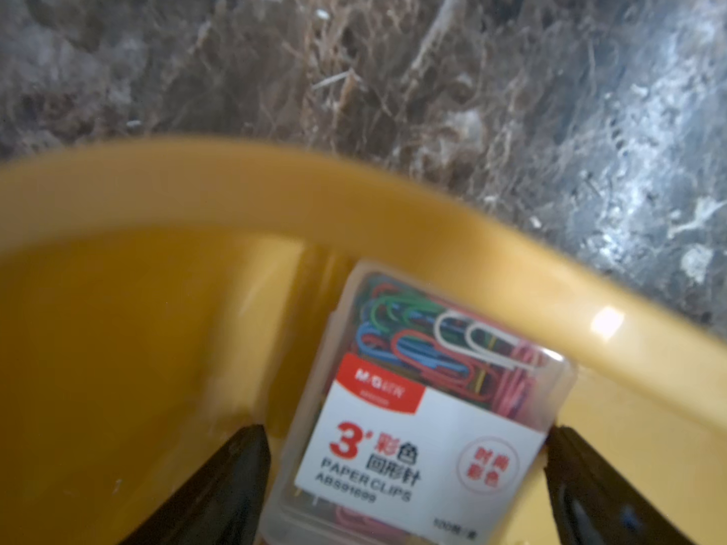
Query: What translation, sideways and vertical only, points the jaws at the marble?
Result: right: 2.3 inches, up: 3.2 inches
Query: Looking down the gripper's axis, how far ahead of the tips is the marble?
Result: ~1.0 inches
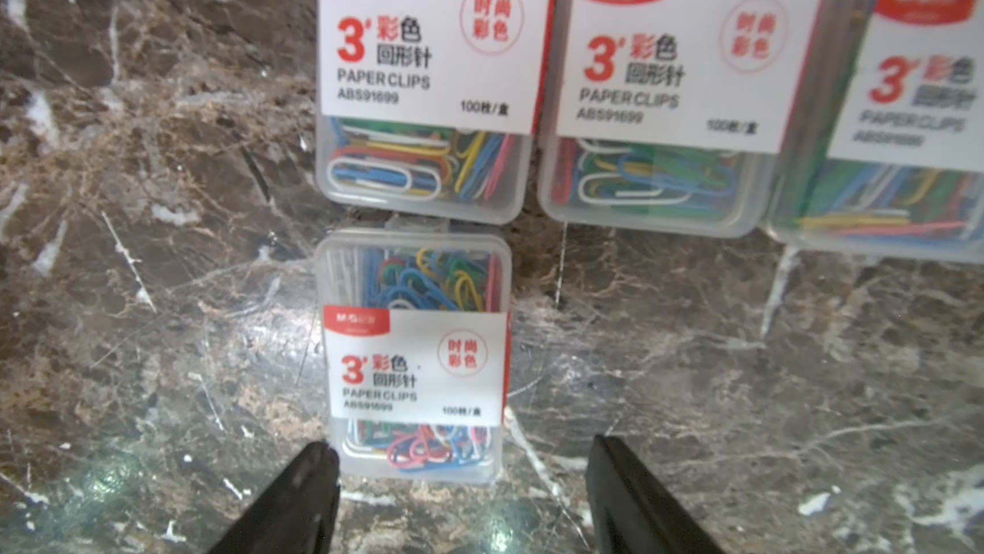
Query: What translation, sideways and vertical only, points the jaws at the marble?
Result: left: 4.4 inches, up: 1.5 inches
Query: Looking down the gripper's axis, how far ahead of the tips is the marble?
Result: ~2.0 inches
